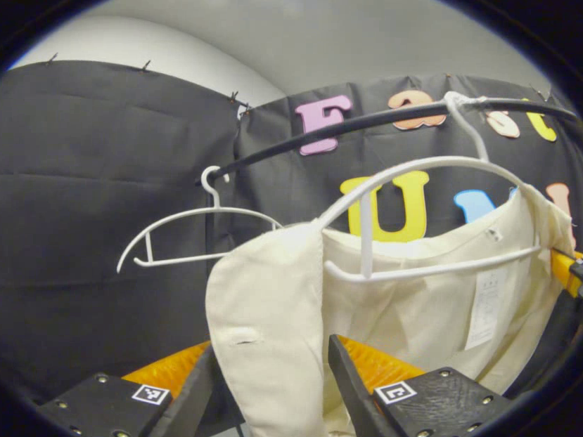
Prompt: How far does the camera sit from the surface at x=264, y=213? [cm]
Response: 84.2 centimeters

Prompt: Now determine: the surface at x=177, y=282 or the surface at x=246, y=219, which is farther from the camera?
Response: the surface at x=246, y=219

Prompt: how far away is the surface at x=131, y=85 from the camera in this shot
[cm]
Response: 60.5 centimeters

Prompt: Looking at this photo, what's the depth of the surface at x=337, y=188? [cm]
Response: 74.4 centimeters

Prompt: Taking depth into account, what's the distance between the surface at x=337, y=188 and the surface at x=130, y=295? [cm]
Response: 81.1 centimeters

